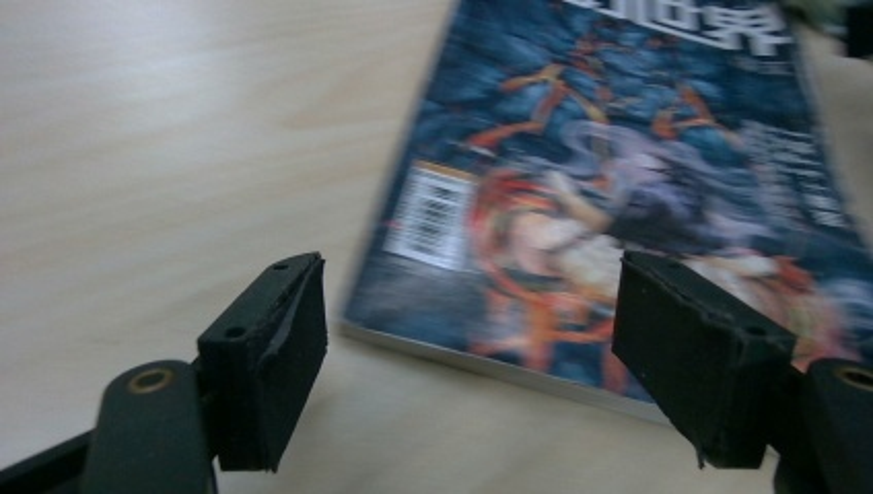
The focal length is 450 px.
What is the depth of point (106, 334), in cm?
11.6
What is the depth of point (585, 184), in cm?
17.1
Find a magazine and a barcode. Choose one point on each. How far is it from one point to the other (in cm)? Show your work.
Magazine: at (616, 132), depth ≈ 19.0 cm
Barcode: at (425, 237), depth ≈ 14.6 cm
Gap in the image plane ≈ 9.3 cm
Depth gap = 19.0 − 14.6 = 4.4 cm
Total distance = √(gap in the image plane² + depth gap²) = √(9.3² + 4.4²) = 10.3 cm
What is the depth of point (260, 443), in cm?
6.5
